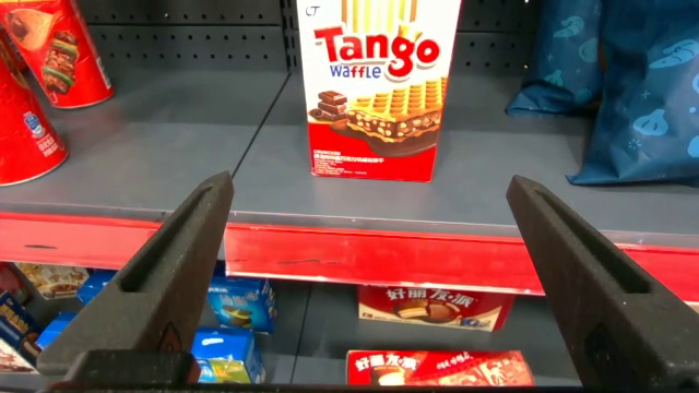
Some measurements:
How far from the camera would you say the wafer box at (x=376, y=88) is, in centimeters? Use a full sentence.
The camera sees the wafer box at (x=376, y=88) at a depth of 26.8 centimeters.
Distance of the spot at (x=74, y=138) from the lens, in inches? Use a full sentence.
The camera sees the spot at (x=74, y=138) at a depth of 14.3 inches.
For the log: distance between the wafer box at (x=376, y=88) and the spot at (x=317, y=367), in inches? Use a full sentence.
The segment joining the wafer box at (x=376, y=88) and the spot at (x=317, y=367) has a length of 19.9 inches.
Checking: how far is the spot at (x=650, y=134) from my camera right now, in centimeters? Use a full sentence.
The camera sees the spot at (x=650, y=134) at a depth of 25.9 centimeters.
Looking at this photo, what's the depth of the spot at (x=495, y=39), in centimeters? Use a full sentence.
The z-distance from the camera to the spot at (x=495, y=39) is 47.1 centimeters.
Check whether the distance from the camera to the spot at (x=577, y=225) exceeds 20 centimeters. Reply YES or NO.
NO
